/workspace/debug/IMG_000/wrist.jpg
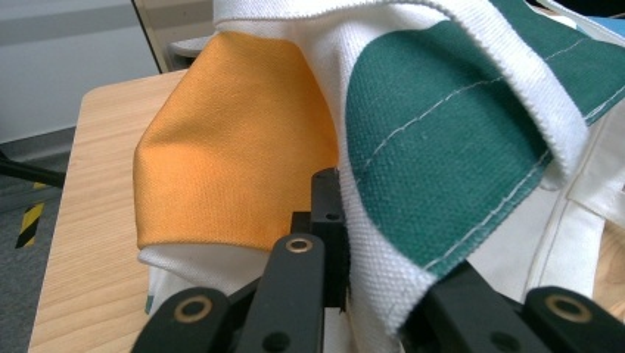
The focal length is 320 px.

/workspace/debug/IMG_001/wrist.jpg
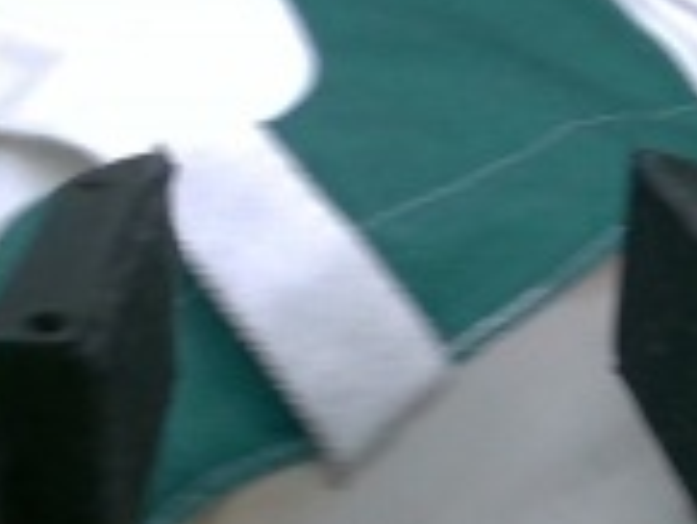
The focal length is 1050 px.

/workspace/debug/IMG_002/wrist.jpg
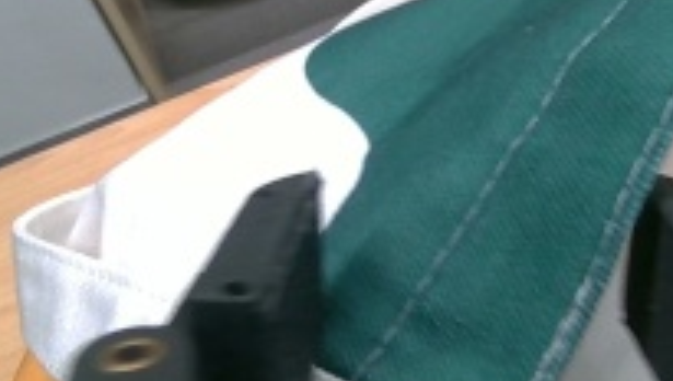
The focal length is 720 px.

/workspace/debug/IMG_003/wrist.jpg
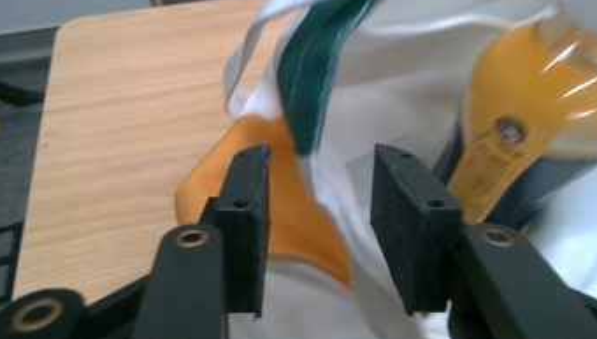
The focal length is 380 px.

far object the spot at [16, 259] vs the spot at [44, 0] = spot at [44, 0]
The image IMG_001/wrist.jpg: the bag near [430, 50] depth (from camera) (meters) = 0.199
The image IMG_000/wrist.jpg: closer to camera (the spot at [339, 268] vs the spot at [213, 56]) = spot at [339, 268]
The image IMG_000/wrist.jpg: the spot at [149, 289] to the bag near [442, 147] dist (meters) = 0.209
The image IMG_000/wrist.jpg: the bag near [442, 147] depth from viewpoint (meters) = 0.073
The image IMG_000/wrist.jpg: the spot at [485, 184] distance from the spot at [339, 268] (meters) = 0.039
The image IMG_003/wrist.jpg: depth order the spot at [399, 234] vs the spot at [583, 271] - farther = spot at [583, 271]
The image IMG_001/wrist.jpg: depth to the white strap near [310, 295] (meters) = 0.146
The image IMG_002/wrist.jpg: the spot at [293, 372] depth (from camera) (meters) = 0.083
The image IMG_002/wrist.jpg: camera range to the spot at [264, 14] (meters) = 1.823
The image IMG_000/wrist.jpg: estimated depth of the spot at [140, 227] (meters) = 0.138
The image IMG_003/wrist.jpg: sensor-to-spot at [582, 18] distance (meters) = 0.119
